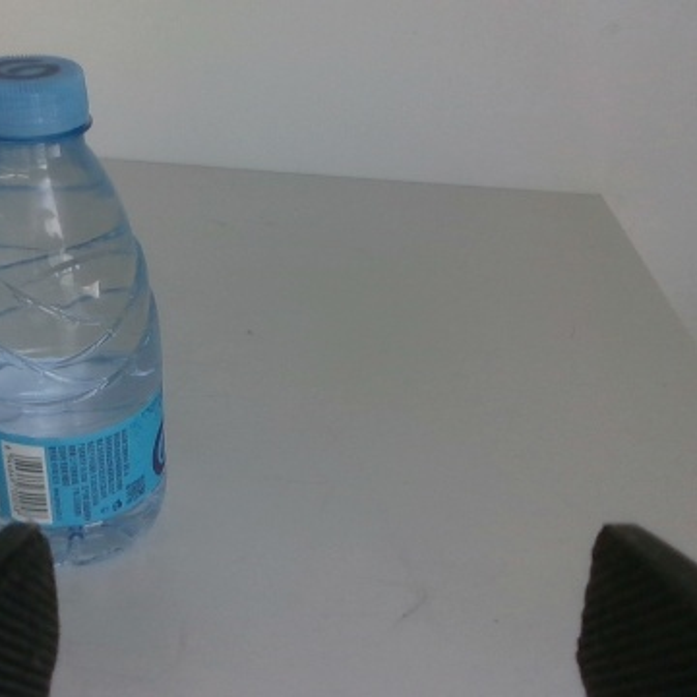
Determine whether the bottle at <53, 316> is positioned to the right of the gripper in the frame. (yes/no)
No.
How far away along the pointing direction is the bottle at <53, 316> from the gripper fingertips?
~13.7 cm.
